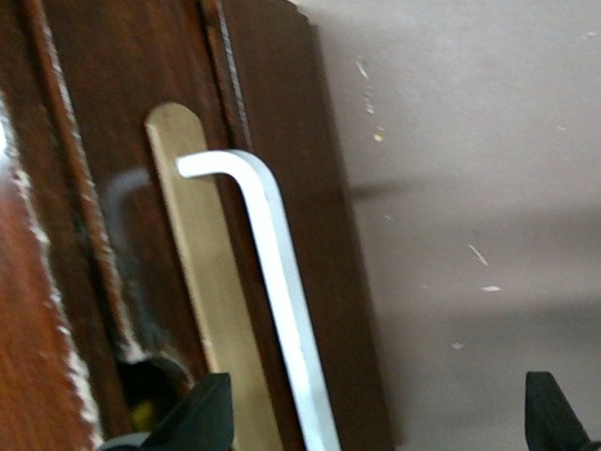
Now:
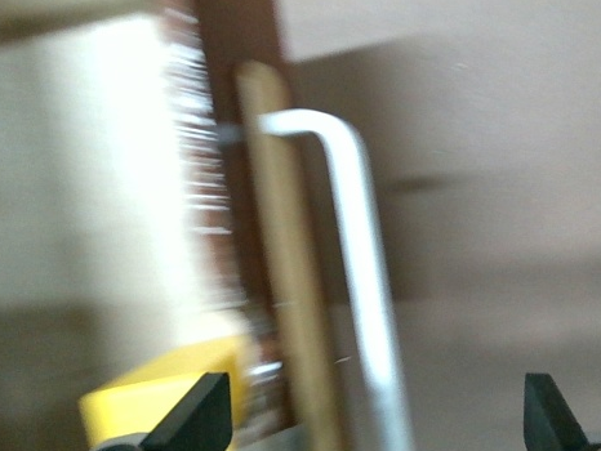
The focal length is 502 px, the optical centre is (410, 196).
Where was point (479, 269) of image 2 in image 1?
out of view
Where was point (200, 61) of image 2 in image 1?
moved
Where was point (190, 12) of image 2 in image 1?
moved
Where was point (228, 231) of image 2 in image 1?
moved
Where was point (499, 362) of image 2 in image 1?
out of view
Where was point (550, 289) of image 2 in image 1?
out of view
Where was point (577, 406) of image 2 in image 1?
out of view
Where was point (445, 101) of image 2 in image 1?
[573, 72]
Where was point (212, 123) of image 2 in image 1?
moved
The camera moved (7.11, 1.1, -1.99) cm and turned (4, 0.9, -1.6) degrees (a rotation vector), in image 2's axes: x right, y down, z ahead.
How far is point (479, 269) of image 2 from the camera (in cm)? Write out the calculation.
In image 1: out of view, so can't triangulate
Depth ≈ 32.8 cm
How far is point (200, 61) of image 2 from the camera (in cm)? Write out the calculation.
In image 1: it moved, so can't triangulate
Depth ≈ 17.2 cm
